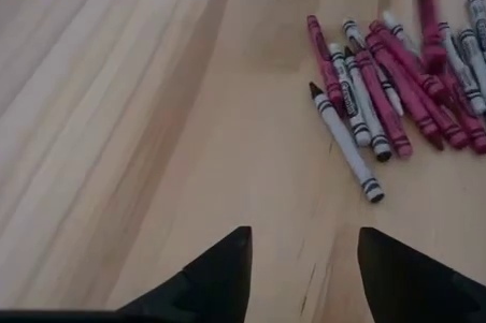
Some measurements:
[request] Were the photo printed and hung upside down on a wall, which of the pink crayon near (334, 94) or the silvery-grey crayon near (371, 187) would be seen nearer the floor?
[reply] the pink crayon
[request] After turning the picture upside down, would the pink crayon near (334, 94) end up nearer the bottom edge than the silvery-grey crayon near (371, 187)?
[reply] yes
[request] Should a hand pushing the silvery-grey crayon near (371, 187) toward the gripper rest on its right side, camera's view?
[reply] yes
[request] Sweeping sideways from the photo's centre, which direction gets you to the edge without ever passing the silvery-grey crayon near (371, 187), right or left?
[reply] left
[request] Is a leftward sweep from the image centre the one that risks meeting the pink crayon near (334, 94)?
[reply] no
